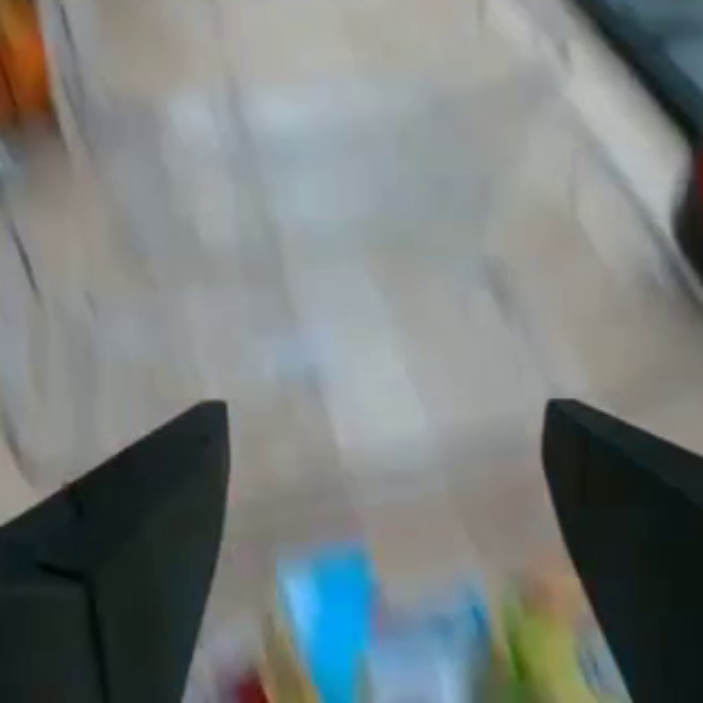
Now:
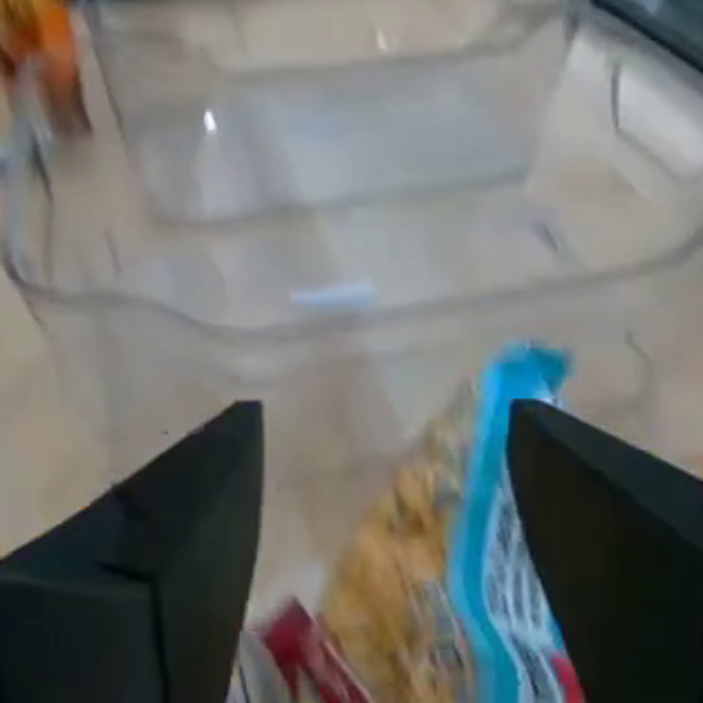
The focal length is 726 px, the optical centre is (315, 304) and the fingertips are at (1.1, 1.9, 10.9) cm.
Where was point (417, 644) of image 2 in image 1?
out of view
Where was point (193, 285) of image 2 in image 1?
[166, 339]
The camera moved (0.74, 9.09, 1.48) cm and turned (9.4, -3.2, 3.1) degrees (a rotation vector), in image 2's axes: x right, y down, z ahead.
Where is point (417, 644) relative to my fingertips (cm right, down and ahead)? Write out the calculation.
Same point in image 1: out of view, so can't triangulate
Depth by eye: about 12.6 cm
Right of the camera = (x - centre x) * depth / focal length = (417 - 315) * 12.6 / 726 = 1.8 cm
Down from the camera = (y - centre y) * depth / focal length = (644 - 304) * 12.6 / 726 = 5.9 cm
From the fingertips = (right, down, depth) - fingertips = (1.8, 5.9, 12.6) - (1.1, 1.9, 10.9) = (0.7, 4.0, 1.7) cm
Between the fingers? no
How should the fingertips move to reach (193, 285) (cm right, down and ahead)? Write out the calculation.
Same point in image 1: (166, 339)
Lens distortion: small
Without the rotation = (166, 339) rotated by (-9.4, 3.2, -3.1) degrees = (210, 467)
Shift in y = 467 - 285 = 182 px
Pixels from centre = 467 - 304 = 163 px
Depth = (focal length * move down - pixels from centre * move ahead) / shift = (726 * 9.09 - 163 * 1.48) / 182 = (6599.34 - 241.24) / 182 = 6358.1 / 182 = 34.9 cm
Right of the camera = (x - centre x) * depth / focal length = (193 - 315) * 34.9 / 726 = -5.9 cm
Down from the camera = (y - centre y) * depth / focal length = (285 - 304) * 34.9 / 726 = -0.9 cm
From the fingertips = (right, down, depth) - fingertips = (-5.9, -0.9, 34.9) - (1.1, 1.9, 10.9) = (-7.0, -2.8, 24.0) cm
Between the fingers? no
